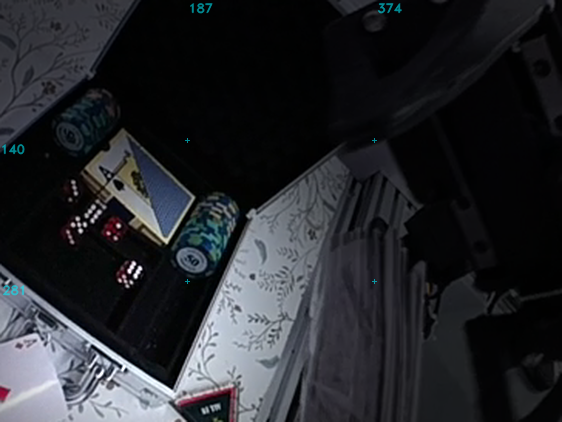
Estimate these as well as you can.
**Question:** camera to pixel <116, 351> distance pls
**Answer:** Around 12.9 inches.

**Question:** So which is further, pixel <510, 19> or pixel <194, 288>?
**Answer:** It would be pixel <194, 288>.

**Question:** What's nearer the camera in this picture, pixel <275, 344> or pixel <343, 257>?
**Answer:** Pixel <343, 257> is nearer.

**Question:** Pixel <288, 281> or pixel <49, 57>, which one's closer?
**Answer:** Pixel <49, 57> is in front.

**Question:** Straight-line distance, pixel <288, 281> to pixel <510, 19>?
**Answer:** Approximately 17.3 inches.

